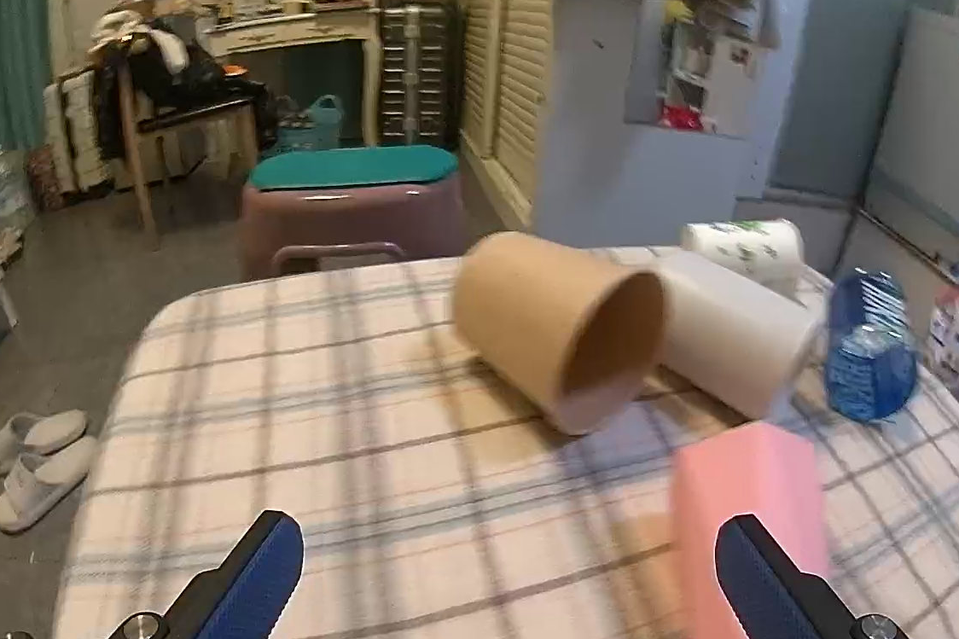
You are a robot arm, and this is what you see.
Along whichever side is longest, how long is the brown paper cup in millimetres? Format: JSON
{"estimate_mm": 114}
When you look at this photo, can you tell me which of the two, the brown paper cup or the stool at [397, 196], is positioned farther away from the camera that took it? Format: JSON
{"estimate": "stool"}
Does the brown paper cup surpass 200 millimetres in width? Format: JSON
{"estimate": false}
